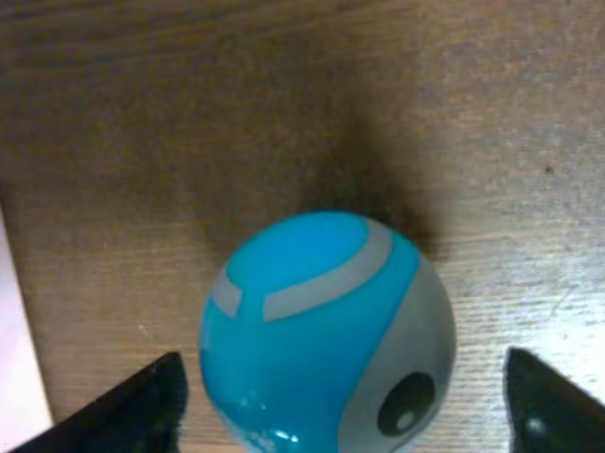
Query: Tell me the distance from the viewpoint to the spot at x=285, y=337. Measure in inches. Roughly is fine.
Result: roughly 3 in
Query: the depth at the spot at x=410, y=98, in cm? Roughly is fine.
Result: roughly 11 cm
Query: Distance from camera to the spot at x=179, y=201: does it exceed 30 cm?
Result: no
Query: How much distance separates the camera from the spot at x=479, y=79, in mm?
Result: roughly 107 mm
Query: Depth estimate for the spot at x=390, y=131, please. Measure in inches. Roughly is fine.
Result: roughly 5 in
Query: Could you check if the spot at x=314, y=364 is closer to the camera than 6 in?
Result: yes
